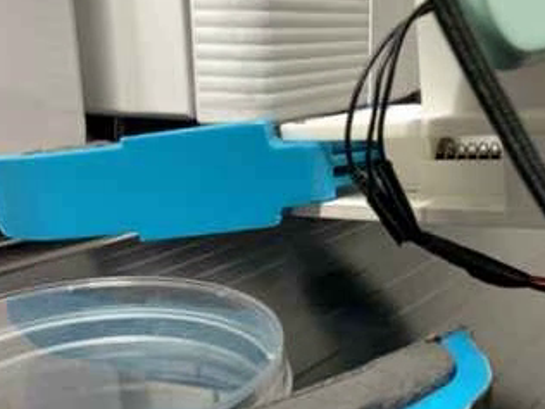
Q: Of the two, point <307, 83> and point <456, 35>, which is closest to the camera?
A: Point <456, 35>
Q: What's the camera depth reading for point <492, 337>? Round it.
A: 24 centimetres
Q: Camera distance of point <85, 380>? Round it.
A: 20 centimetres
Q: What's the depth of point <432, 50> in this frame? Round it.
A: 22 centimetres
Q: From where this photo was taken, how far away is point <0, 19>? Round it.
A: 35 centimetres
Q: the depth at point <2, 90>? Round it.
A: 35 centimetres
Q: Work out how far point <0, 19> is from point <2, 90>. Round it.
A: 3 centimetres
